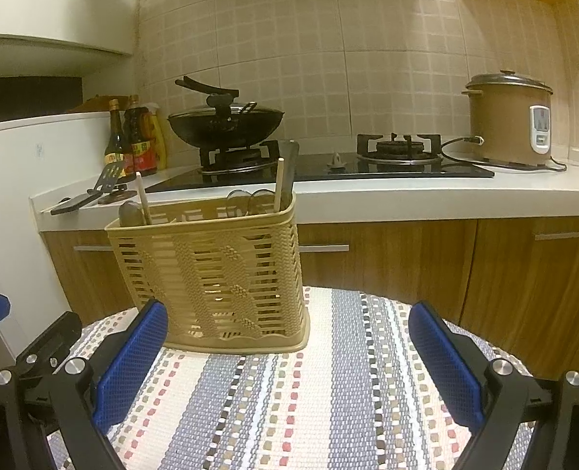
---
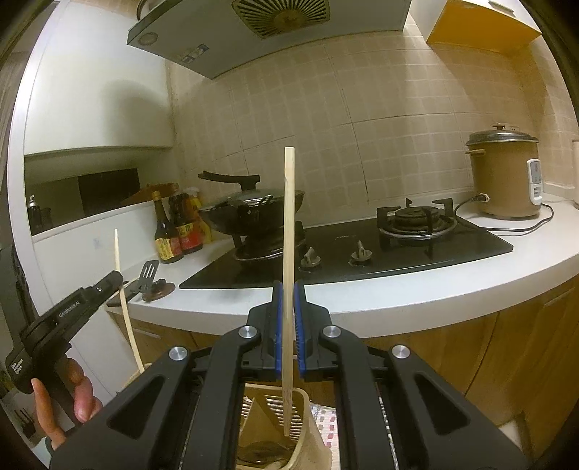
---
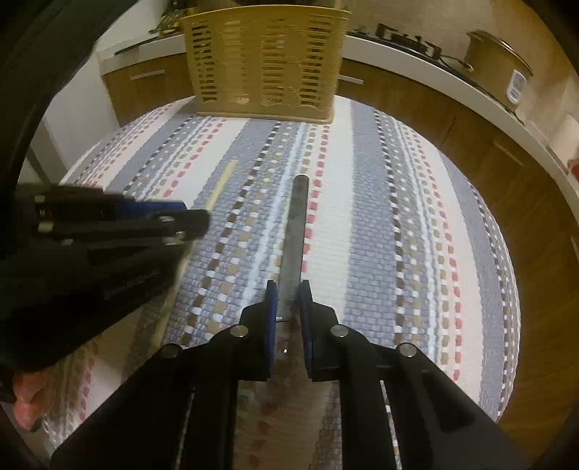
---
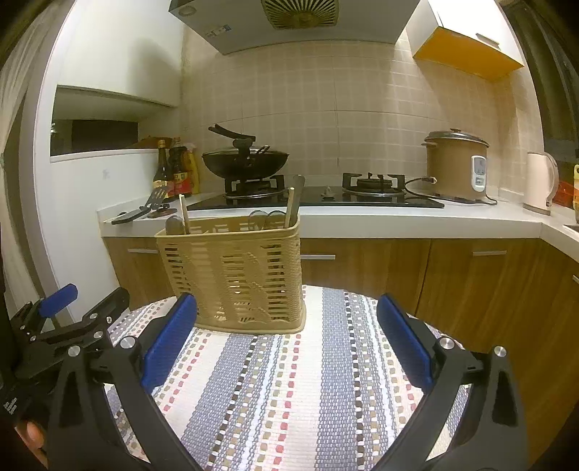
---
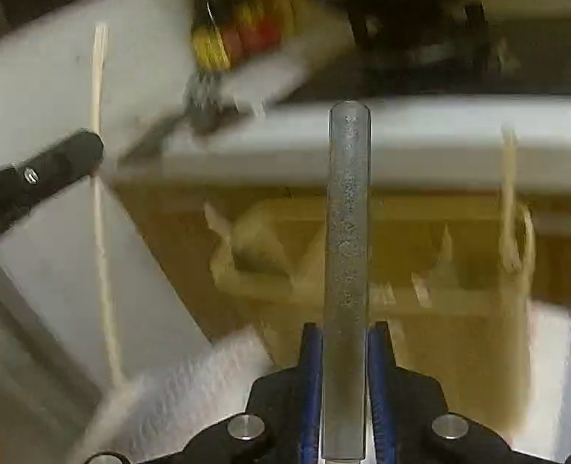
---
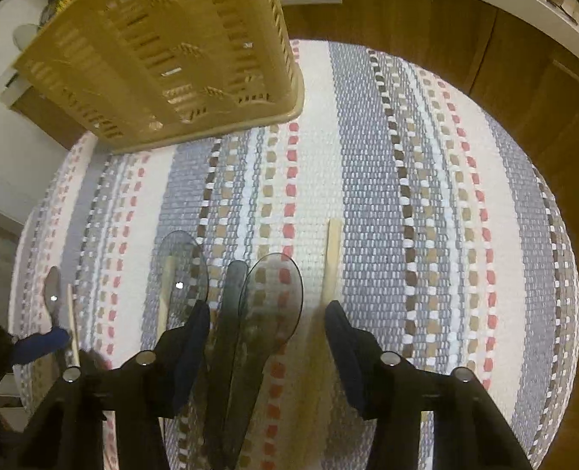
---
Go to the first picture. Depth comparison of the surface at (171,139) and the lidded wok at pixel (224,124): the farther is the surface at (171,139).
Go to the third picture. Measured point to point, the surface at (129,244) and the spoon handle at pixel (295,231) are 11 cm apart.
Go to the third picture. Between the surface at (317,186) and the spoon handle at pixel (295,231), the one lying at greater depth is the surface at (317,186).
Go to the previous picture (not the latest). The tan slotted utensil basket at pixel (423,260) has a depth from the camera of 27 cm.
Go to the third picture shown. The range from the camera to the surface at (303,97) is 22 cm.
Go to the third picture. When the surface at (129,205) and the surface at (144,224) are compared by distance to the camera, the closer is the surface at (144,224).
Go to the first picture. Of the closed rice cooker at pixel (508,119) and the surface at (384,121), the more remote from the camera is the surface at (384,121).
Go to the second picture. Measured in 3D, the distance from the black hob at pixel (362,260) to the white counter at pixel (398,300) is 13 cm.
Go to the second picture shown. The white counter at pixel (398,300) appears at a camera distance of 26 cm.
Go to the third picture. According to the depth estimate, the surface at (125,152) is 22 cm from the camera.
